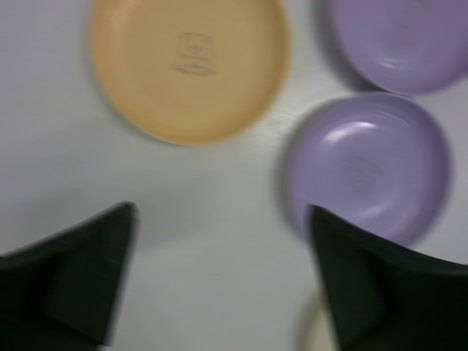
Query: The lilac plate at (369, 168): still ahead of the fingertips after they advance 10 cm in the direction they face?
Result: yes
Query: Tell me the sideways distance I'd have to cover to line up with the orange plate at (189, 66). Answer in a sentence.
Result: Laterally, the orange plate at (189, 66) lies away from the gripper tips by 4.3 cm left.
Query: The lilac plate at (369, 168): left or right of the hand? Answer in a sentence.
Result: The lilac plate at (369, 168) is positioned to the gripper's right.
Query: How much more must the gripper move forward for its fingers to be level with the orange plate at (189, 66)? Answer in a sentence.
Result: The approach-axis offset between the TCP and the orange plate at (189, 66) is 20.6 cm.
